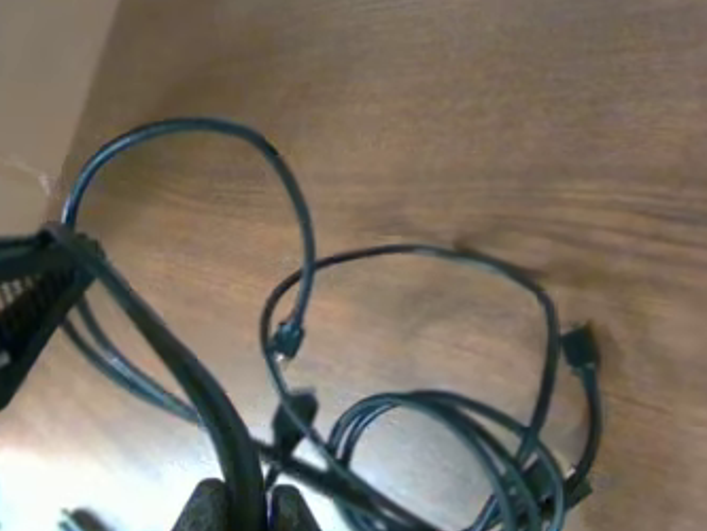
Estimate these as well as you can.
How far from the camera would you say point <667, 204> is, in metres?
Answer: Approx. 0.36 metres.
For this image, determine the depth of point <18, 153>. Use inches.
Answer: Approx. 35 inches.
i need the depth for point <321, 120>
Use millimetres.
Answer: Approx. 569 millimetres.
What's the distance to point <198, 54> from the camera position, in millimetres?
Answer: Approx. 756 millimetres.
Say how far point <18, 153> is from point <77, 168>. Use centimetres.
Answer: Approx. 9 centimetres.
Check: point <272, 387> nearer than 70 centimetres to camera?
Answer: Yes.
